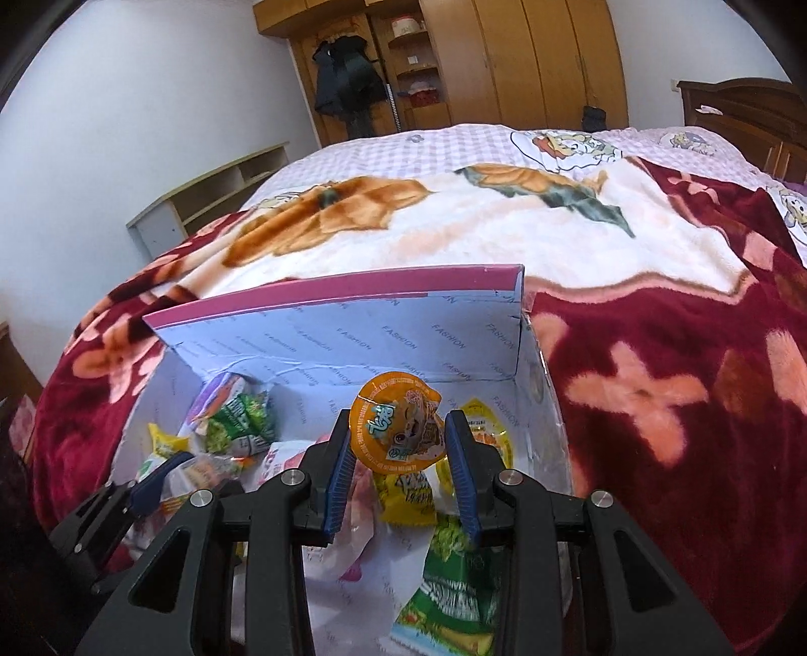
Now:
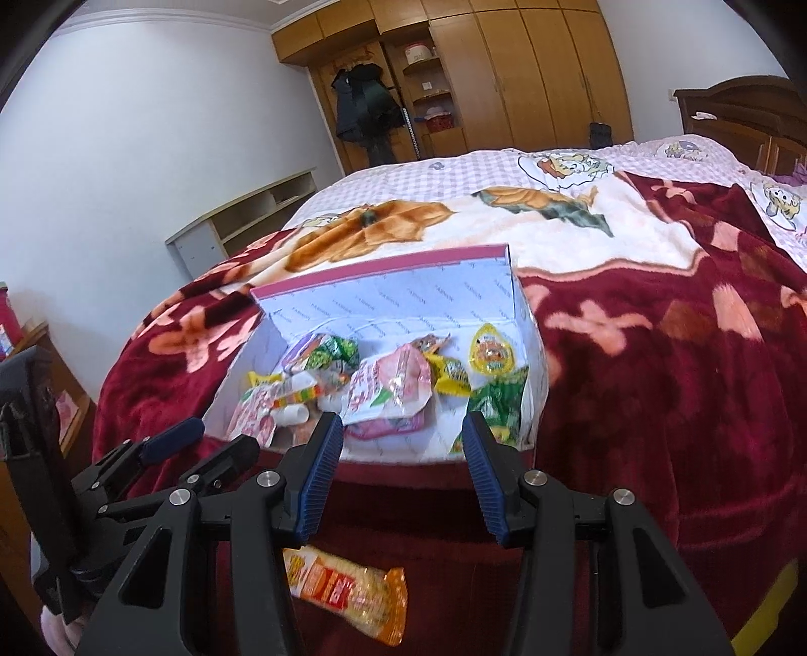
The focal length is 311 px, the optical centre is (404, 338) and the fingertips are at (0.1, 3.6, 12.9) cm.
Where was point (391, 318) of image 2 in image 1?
[322, 363]
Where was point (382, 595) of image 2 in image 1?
out of view
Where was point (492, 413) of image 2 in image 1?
[465, 605]
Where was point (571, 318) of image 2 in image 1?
[602, 381]
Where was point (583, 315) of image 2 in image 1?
[617, 371]
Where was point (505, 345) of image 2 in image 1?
[499, 437]
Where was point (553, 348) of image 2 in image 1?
[578, 444]
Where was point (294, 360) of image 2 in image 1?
[200, 415]
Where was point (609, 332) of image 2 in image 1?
[659, 414]
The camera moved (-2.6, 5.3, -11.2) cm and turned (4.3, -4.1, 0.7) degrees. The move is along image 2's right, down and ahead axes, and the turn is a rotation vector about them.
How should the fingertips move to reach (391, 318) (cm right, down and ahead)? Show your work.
Same point in image 1: (322, 363)
Lens distortion: small
Corrected for the turn = (322, 363) rotated by (-4.3, 4.1, -0.7) degrees = (345, 387)
Parallax in y = 387 - 318 = 69 px
Pixels from centre = 387 - 338 = 49 px
Depth = (focal length * move down - pixels from centre * move ahead) / parallax = (311 * 5.3 - 49 * (-11.2)) / 69 = (1648.3 - (-548.8)) / 69 = 2197.1 / 69 = 31.8 cm
Right of the camera = (x - centre x) * depth / focal length = (391 - 404) * 31.8 / 311 = -1.3 cm
Down from the camera = (y - centre y) * depth / focal length = (318 - 338) * 31.8 / 311 = -2.0 cm
From the fingertips = (right, down, depth) - fingertips = (-1.3, -2.0, 31.8) - (0.1, 3.6, 12.9) = (-1.4, -5.6, 18.9) cm
Between the fingers? no
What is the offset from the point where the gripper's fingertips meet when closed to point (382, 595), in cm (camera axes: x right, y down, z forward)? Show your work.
Same point in image 1: out of view, so can't triangulate
Depth ≈ 13.9 cm
Right of the camera ≈ -1.3 cm
Down from the camera ≈ 15.4 cm
From the fingertips = (right, down, depth) - fingertips = (-1.3, 15.4, 13.9) - (0.1, 3.6, 12.9) = (-1.4, 11.8, 1.0) cm
Between the fingers? no
